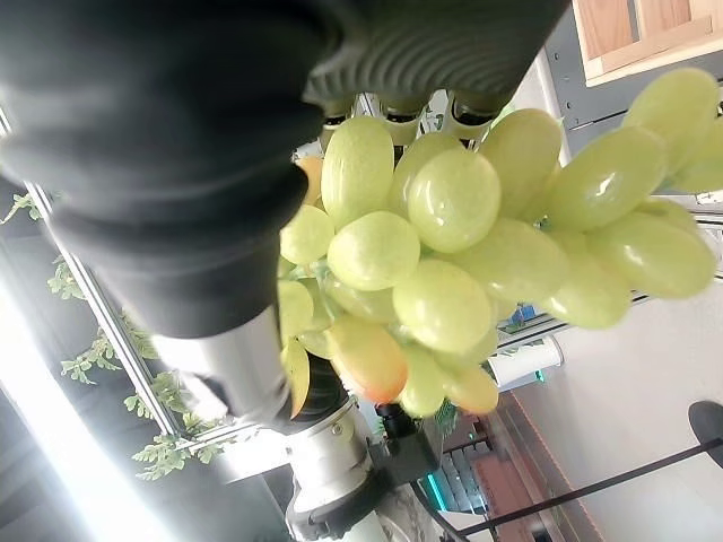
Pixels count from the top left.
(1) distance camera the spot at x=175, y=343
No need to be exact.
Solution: 8 cm
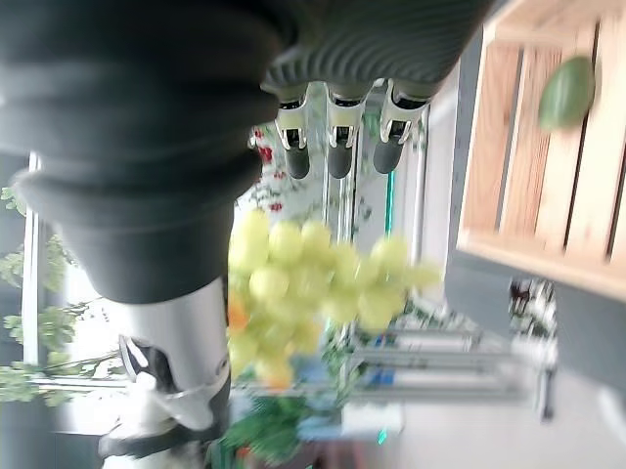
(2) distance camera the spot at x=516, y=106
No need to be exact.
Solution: 37 cm
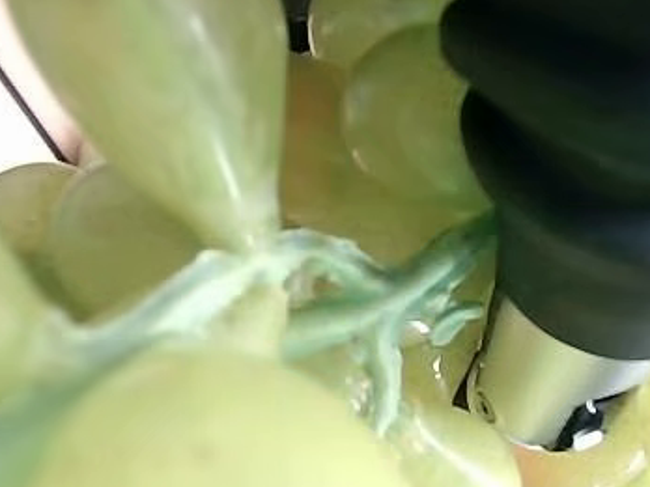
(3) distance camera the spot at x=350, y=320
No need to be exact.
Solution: 8 cm
